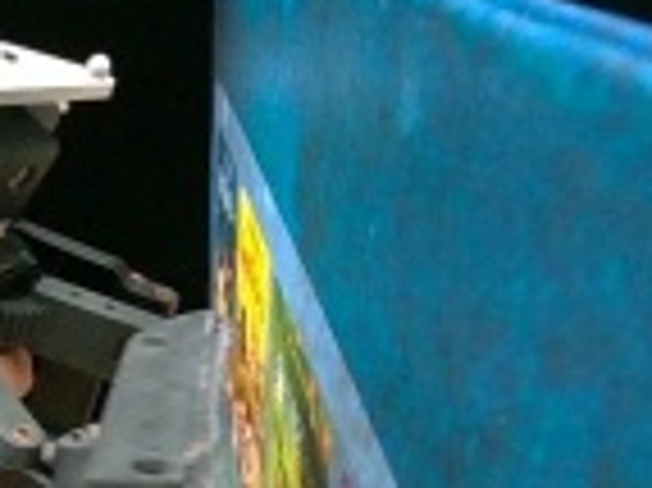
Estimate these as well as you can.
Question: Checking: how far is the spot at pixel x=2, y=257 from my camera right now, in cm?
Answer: 27 centimeters

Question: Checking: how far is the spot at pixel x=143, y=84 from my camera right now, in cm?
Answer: 130 centimeters

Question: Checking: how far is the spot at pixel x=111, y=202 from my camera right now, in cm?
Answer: 135 centimeters

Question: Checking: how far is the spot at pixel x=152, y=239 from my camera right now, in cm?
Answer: 139 centimeters

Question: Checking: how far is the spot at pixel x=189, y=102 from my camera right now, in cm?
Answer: 133 centimeters

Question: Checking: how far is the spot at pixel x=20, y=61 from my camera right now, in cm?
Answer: 25 centimeters

